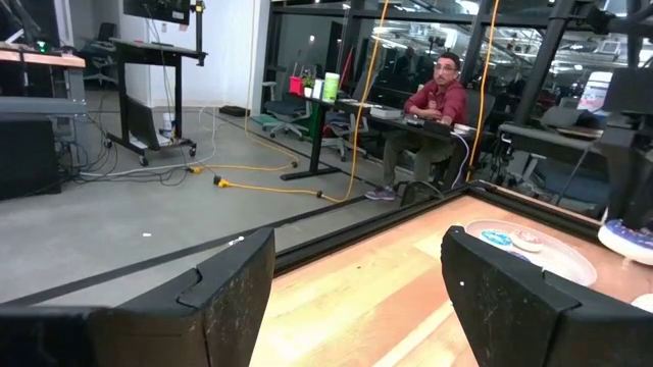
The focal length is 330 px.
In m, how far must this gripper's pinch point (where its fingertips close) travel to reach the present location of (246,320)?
0.045

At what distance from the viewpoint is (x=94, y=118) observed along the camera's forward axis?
2.988 meters

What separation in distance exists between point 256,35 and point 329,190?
2.375 metres

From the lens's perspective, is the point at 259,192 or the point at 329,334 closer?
the point at 329,334

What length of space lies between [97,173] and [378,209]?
206.4 cm

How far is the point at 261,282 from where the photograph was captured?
0.294 feet

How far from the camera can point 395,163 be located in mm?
2493

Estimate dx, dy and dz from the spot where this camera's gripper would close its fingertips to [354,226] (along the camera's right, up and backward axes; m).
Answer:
(0.028, -0.041, -0.397)

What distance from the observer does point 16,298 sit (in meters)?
1.254

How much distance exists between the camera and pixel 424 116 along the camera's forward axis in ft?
7.182

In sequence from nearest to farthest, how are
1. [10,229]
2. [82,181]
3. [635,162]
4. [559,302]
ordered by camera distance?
[559,302] → [635,162] → [10,229] → [82,181]

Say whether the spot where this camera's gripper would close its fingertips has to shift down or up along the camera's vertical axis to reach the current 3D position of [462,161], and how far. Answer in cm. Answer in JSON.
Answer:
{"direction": "up", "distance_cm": 17.1}

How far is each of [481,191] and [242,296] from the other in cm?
80.8

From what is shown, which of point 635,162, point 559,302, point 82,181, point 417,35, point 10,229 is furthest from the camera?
point 417,35

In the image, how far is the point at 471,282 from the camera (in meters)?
0.086

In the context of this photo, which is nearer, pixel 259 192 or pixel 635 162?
pixel 635 162

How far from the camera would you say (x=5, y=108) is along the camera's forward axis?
74.90 inches

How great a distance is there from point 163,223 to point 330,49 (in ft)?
8.976

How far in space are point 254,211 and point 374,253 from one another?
182.2 centimetres

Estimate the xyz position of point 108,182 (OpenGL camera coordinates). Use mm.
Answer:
(-1518, 31, -2252)

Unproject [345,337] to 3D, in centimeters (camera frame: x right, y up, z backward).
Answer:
(1.5, -14.3, -31.4)

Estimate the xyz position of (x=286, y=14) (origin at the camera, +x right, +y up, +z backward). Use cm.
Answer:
(-52.9, 211.5, -401.9)

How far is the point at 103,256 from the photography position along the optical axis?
5.093ft

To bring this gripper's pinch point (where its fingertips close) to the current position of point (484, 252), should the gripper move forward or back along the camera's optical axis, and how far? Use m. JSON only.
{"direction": "back", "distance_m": 0.025}

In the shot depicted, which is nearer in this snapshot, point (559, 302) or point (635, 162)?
point (559, 302)

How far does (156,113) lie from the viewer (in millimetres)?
2915

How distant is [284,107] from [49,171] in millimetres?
2155
